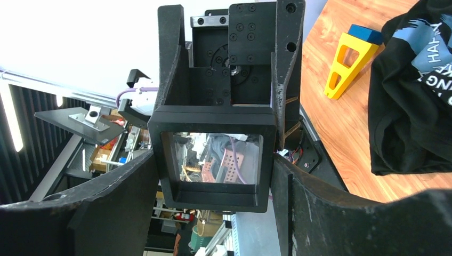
**Looking at this frame, should the TCP go left to align with the black garment at (410, 94)?**
Nope

**How far forward along the gripper's pointing direction does the black garment at (410, 94) sit relative to the gripper's fingertips in millimeters? Digits only.**
134

